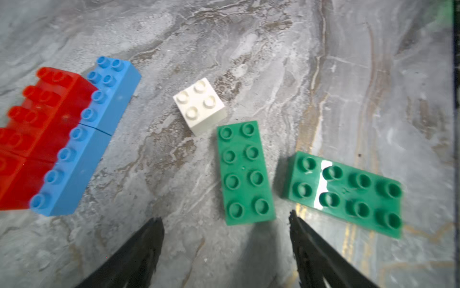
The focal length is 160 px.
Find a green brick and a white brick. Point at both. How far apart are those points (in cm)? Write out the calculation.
Green brick: at (244, 172), depth: about 10.7 cm
White brick: at (199, 106), depth: about 12.6 cm
Gap in the image plane: about 5.5 cm
Depth gap = 12.6 - 10.7 = 1.9 cm
Distance = sqrt(gap in the image plane^2 + depth gap^2) = sqrt(5.5^2 + 1.9^2) = 5.8 cm
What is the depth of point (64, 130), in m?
0.12
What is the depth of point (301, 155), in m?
0.11
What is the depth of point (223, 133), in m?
0.12
